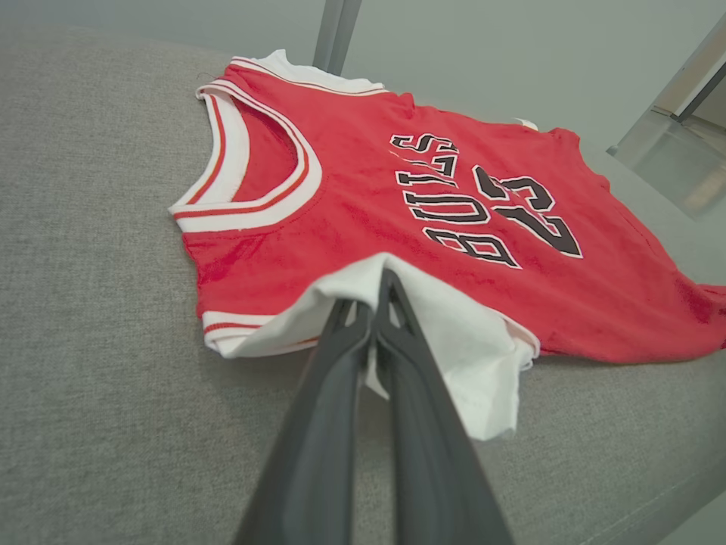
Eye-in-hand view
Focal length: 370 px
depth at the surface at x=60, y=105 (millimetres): 206
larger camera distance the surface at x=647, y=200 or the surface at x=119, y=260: surface at x=647, y=200
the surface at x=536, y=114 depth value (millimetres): 914
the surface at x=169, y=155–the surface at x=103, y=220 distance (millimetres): 61
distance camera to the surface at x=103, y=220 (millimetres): 167
